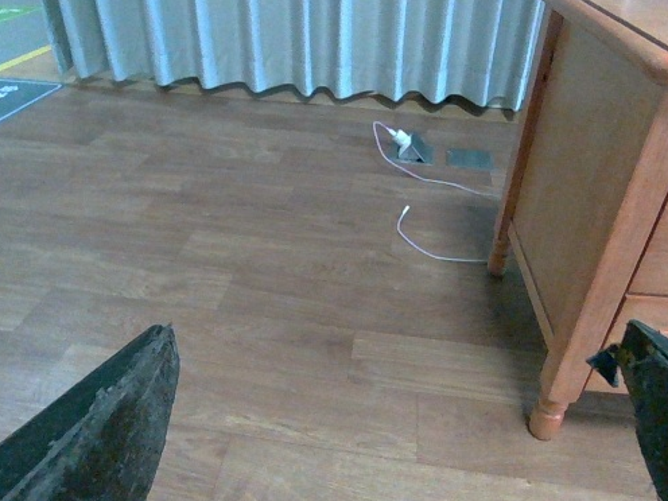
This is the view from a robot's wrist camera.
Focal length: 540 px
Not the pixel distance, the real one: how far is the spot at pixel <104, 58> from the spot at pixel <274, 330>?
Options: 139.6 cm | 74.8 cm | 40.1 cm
139.6 cm
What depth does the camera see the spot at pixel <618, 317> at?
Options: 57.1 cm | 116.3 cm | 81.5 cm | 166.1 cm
57.1 cm
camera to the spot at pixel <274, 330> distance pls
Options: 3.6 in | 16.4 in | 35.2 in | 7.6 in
35.2 in
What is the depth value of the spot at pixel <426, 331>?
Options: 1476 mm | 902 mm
902 mm
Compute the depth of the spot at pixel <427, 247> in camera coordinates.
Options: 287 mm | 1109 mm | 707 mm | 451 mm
1109 mm
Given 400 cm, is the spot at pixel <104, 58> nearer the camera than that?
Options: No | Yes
Yes
